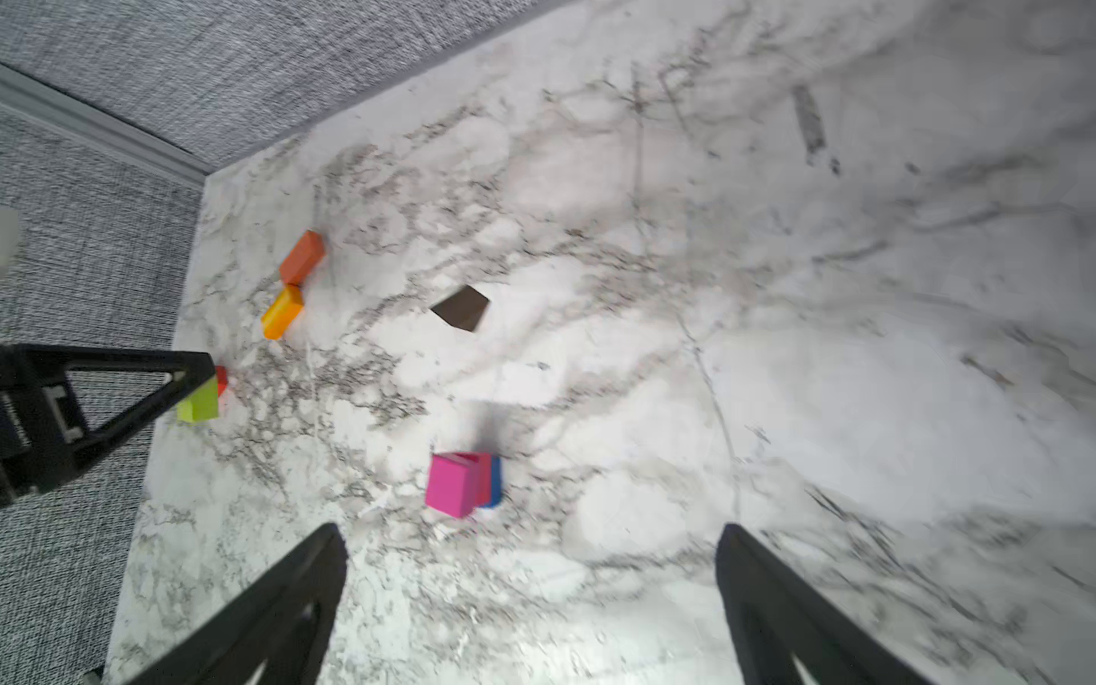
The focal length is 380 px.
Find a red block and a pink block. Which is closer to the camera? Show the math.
Red block: pixel (306, 255), depth ≈ 42.0 cm
Pink block: pixel (454, 472), depth ≈ 23.6 cm
Compare the depths: 23.6 < 42.0
Answer: pink block
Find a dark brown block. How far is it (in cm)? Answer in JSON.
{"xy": [462, 307], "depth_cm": 29.6}
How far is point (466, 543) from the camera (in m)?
0.277
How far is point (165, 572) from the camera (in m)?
0.484
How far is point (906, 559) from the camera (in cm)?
16.7
